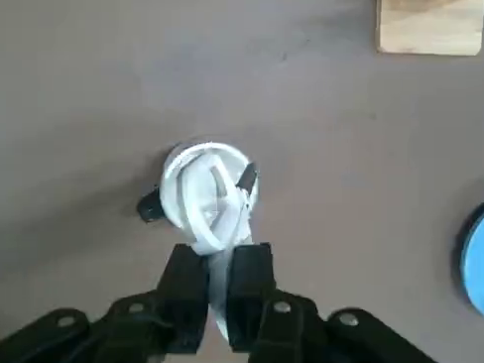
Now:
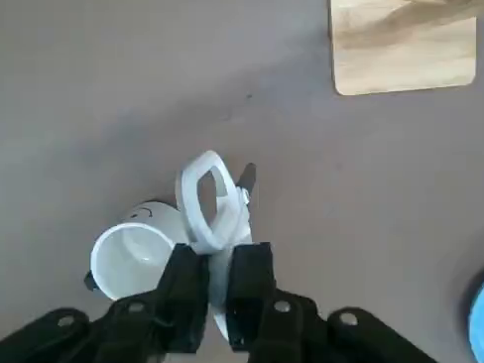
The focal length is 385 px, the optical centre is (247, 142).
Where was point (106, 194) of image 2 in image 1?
[149, 129]
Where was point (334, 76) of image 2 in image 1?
[377, 33]
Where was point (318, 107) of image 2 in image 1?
[361, 60]
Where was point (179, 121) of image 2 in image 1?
[235, 58]
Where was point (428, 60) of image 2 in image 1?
[449, 30]
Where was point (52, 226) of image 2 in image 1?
[80, 162]
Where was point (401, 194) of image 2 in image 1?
[418, 146]
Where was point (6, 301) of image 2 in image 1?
[8, 251]
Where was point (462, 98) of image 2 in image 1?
[467, 67]
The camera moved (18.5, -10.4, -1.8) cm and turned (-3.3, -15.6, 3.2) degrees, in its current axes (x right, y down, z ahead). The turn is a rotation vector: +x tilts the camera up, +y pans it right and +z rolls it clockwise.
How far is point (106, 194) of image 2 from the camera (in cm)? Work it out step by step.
Same point in image 1: (149, 129)
Lens distortion: small
Without the rotation = (149, 129) rotated by (3.3, 15.6, -3.2) degrees = (255, 110)
Shift in x = 255 - 106 = 149 px
Pixels from centre = 255 - 247 = 8 px
Depth = (focal length · move right - pixels from centre · move ahead) / shift = (385 · 18.5 - 8 · (-1.8)) / 149 = (7122.5 - (-14.4)) / 149 = 7136.9 / 149 = 47.9 cm
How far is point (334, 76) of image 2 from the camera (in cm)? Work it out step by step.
Same point in image 1: (377, 33)
Lens distortion: small
Without the rotation = (377, 33) rotated by (3.3, 15.6, -3.2) degrees = (505, -21)
Shift in x = 505 - 334 = 171 px
Pixels from centre = 505 - 247 = 258 px
Depth = (focal length · move right - pixels from centre · move ahead) / shift = (385 · 18.5 - 258 · (-1.8)) / 171 = (7122.5 - (-464.4)) / 171 = 7586.9 / 171 = 44.4 cm
